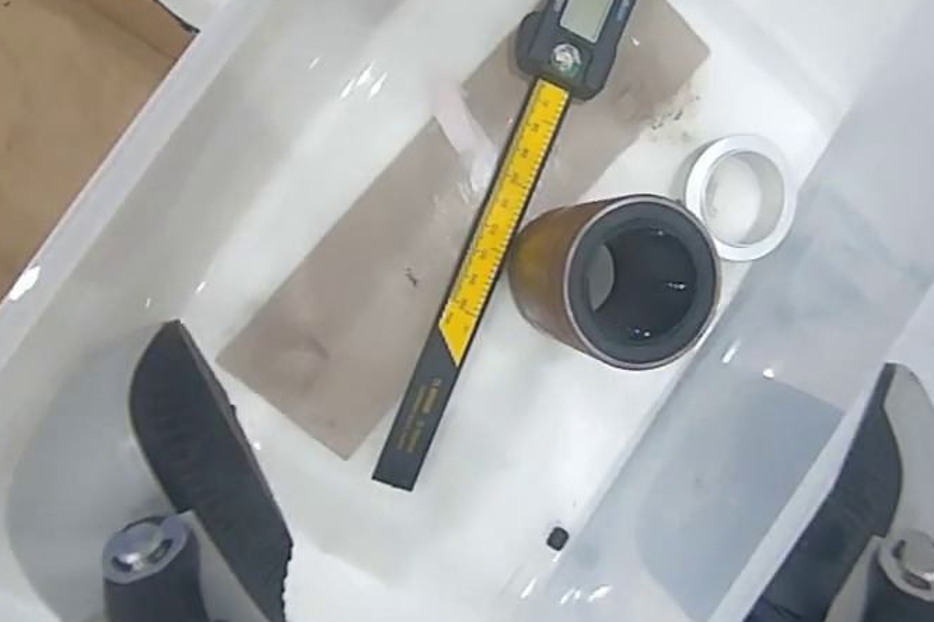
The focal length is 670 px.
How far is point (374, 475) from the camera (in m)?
0.249
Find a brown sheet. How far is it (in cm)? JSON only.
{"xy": [324, 350], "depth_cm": 24.6}
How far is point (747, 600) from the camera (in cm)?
18.9
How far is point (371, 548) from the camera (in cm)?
25.7
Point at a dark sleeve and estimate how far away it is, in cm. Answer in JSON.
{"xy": [633, 279], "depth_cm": 24.6}
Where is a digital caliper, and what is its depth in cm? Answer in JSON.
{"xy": [551, 123], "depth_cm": 24.7}
